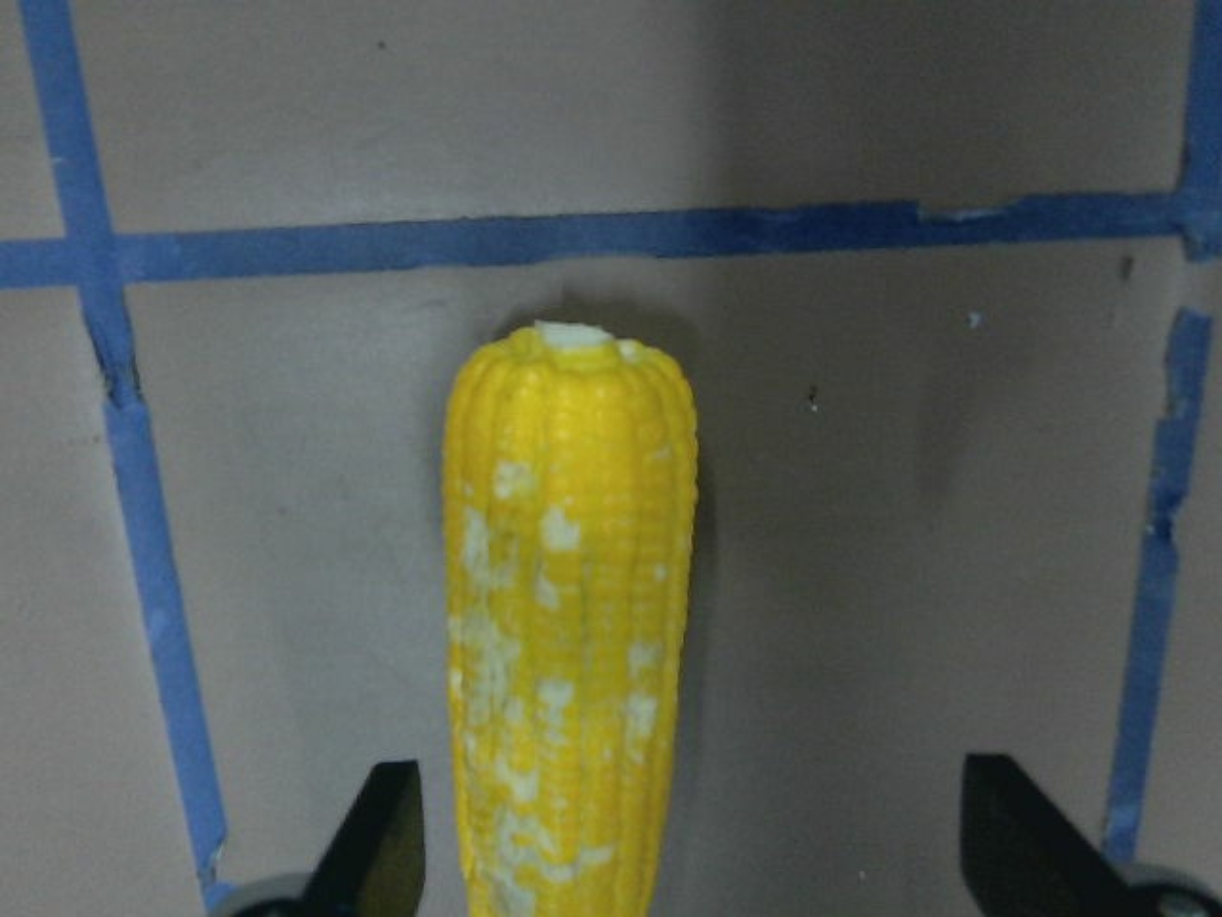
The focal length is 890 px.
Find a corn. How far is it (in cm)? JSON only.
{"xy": [569, 425], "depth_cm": 15.4}
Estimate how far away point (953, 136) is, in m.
0.182
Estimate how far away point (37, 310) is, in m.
0.185
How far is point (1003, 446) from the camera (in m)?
0.202
